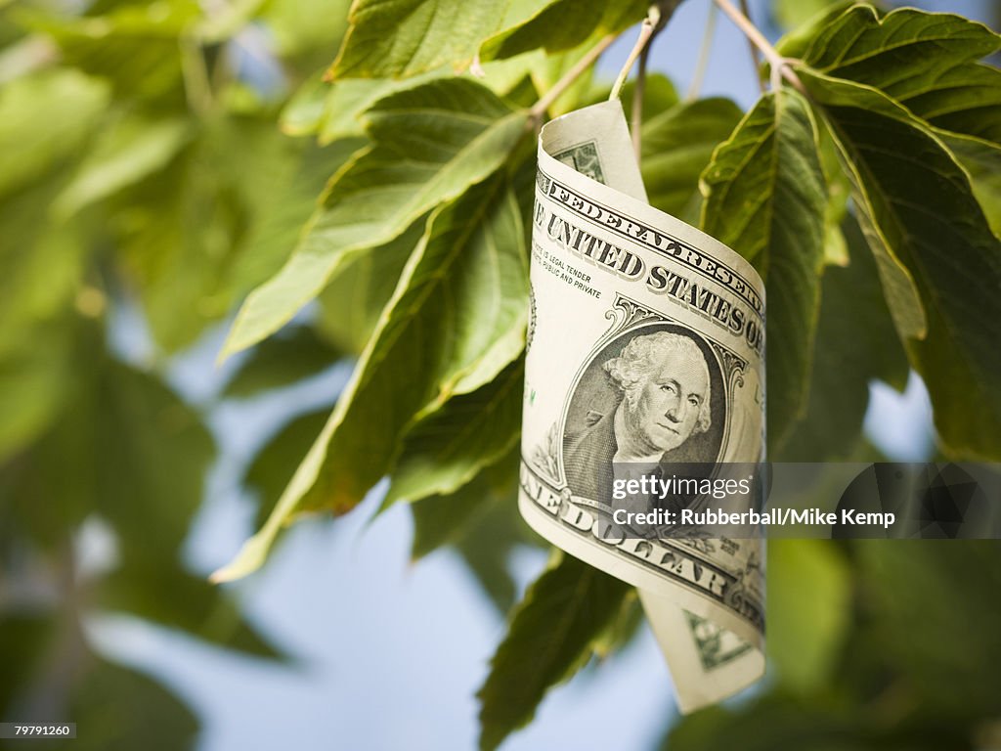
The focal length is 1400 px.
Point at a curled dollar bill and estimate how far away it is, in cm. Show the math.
Location: (638, 395)
Opposite edges: (584, 110), (699, 706)
Span in the image = sqrt((699 - 584)^2 + (706 - 110)^2) = 607 px
True span ≈ 11.0 cm
Distance = focal length * true span / span in the image = 1400 * 11.0 / 607 = 25.4 cm
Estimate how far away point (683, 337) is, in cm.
25.1
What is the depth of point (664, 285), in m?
0.248
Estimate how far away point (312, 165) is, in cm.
36.5
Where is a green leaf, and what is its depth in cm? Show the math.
Location: (416, 353)
Opposite edges: (237, 576), (515, 203)
Span in the image = sqrt((515 - 237)^2 + (576 - 203)^2) = 465 px
True span ≈ 9.3 cm
Distance = focal length * true span / span in the image = 1400 * 9.3 / 465 = 28.0 cm
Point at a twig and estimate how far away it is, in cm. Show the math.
Location: (638, 101)
Opposite edges: (636, 160), (655, 31)
Span in the image = sqrt((655 - 636)^2 + (160 - 31)^2) = 130 px
True span ≈ 2.5 cm
Distance = focal length * true span / span in the image = 1400 * 2.5 / 130 = 26.9 cm
